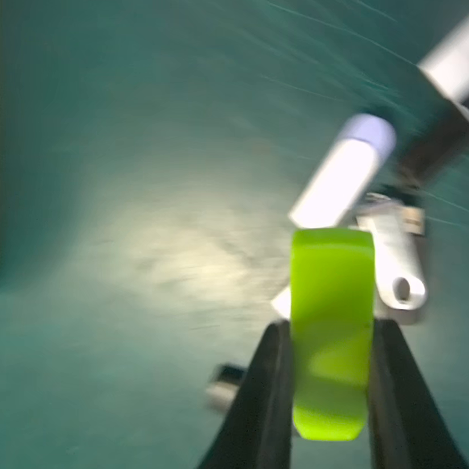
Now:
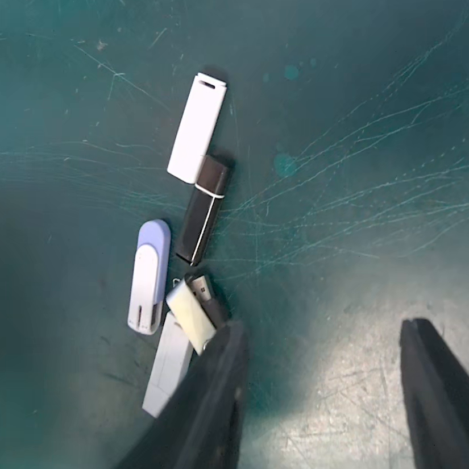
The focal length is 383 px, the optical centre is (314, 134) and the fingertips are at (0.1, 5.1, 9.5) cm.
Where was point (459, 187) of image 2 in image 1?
out of view
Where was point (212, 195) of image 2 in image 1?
out of view
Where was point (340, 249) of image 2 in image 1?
out of view
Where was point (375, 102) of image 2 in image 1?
out of view
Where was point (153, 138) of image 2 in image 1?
[406, 15]
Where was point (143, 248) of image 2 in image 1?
[353, 142]
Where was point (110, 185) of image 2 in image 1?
[317, 39]
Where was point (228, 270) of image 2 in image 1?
[442, 212]
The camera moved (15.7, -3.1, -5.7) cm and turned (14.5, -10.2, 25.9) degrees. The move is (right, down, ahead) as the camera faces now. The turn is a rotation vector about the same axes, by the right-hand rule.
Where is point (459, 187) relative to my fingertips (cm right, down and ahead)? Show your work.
Same point in image 1: out of view, so can't triangulate
Estimated depth ≈ 17.8 cm
Right of the camera ≈ 6.8 cm
Down from the camera ≈ 2.3 cm
Offset = (right, down, depth) - fingertips = (6.8, 2.3, 17.8) - (0.1, 5.1, 9.5) = (6.7, -2.8, 8.3) cm
Is that point where the fingertips would close? no
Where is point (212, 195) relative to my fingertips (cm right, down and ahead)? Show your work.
Same point in image 1: out of view, so can't triangulate
Estimated depth ≈ 21.1 cm
Right of the camera ≈ -5.6 cm
Down from the camera ≈ 3.2 cm
Offset = (right, down, depth) - fingertips = (-5.6, 3.2, 21.1) - (0.1, 5.1, 9.5) = (-5.7, -1.9, 11.6) cm
Is that point where the fingertips would close? no
